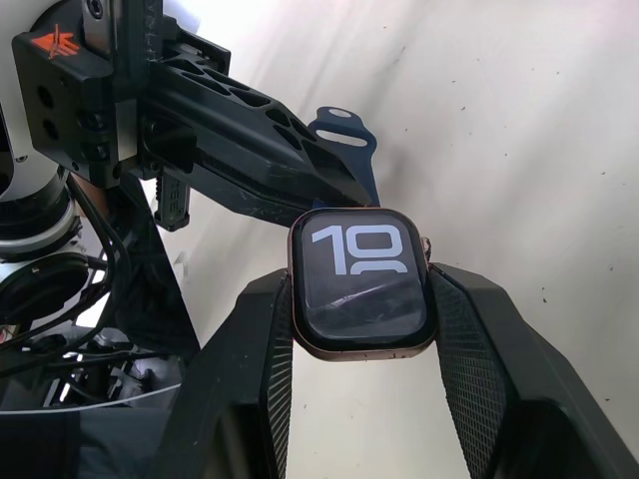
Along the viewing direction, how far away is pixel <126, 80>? Roughly 110 millimeters.
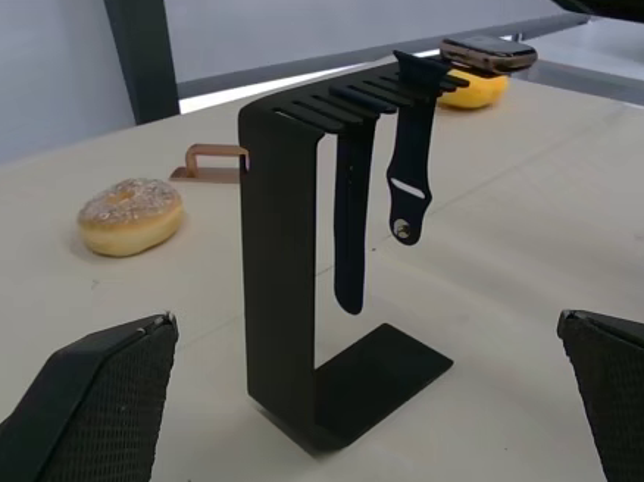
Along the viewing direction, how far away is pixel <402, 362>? Roughly 360 millimeters.
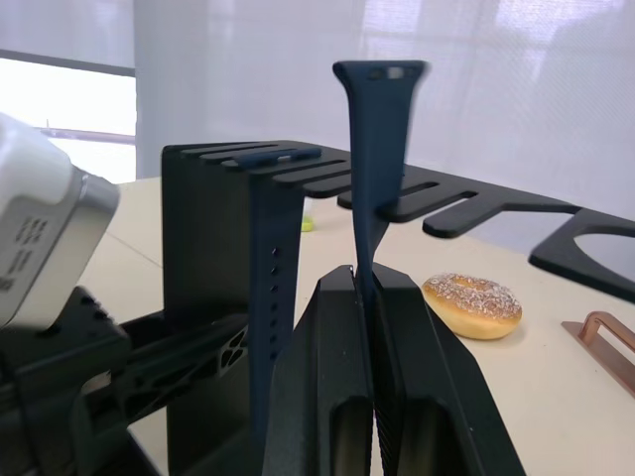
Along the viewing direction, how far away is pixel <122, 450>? Roughly 118 millimeters.
